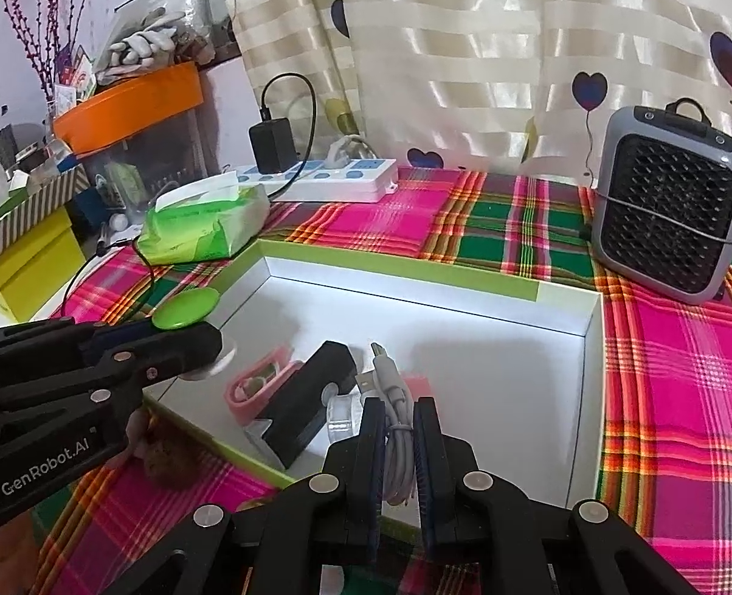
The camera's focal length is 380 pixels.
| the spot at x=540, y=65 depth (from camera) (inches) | 12.1 |
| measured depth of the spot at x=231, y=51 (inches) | 18.6 |
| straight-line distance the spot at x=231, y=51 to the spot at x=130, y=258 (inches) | 14.1 |
